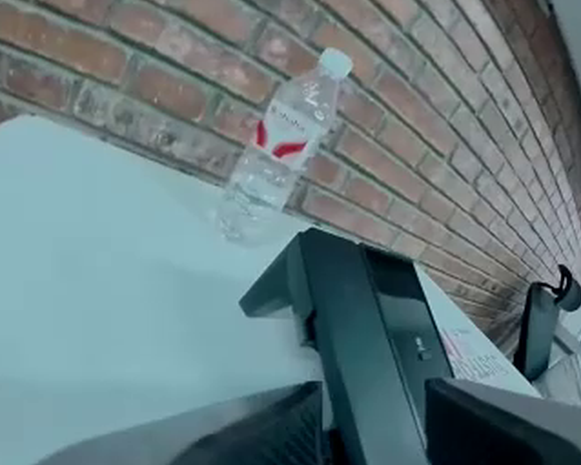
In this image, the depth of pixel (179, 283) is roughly 22.8 centimeters.
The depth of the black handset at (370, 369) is 12.6 centimeters.
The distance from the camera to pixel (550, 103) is 48.0 centimeters.
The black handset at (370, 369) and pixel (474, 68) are 57.8 centimeters apart.
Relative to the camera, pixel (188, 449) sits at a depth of 3.9 centimeters.
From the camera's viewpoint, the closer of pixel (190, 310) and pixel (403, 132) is pixel (190, 310).
